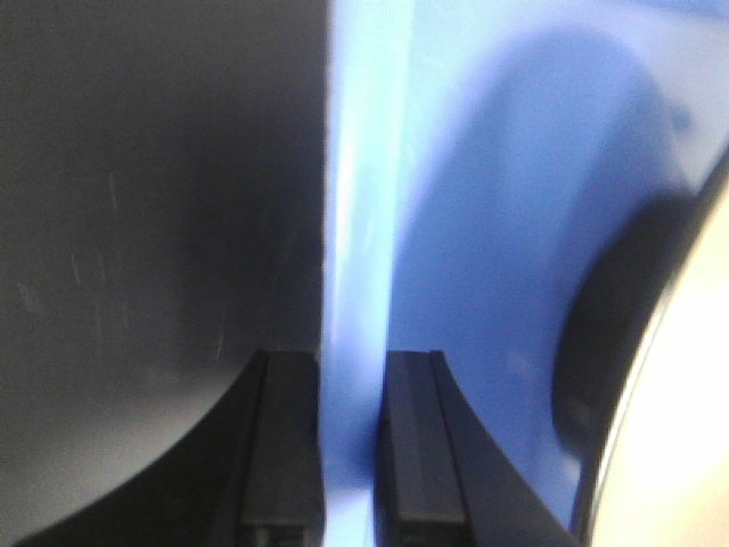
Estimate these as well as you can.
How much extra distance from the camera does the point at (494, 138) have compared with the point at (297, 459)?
87 mm

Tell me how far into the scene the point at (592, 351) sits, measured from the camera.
171 mm

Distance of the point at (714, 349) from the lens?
162 mm

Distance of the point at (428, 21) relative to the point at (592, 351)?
110 mm

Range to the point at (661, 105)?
175 mm

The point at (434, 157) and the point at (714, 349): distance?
97 mm

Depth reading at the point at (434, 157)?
161 mm

